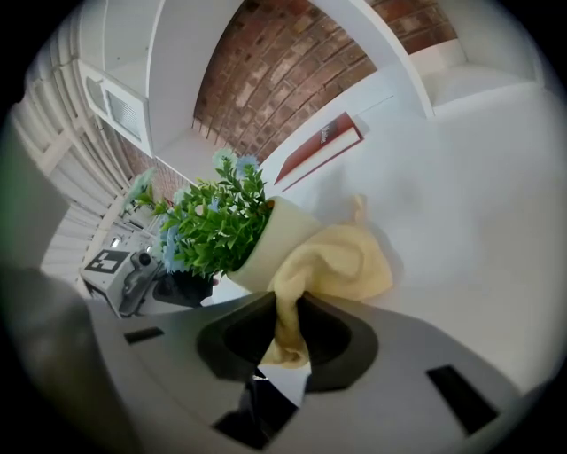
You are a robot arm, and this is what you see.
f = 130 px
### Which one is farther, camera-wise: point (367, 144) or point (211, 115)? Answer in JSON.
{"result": "point (211, 115)"}

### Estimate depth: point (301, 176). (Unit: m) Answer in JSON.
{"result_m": 0.337}

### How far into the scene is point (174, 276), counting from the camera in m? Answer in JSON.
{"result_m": 0.143}

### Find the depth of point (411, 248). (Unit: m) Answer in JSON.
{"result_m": 0.089}

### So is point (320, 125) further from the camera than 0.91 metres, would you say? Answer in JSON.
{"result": false}

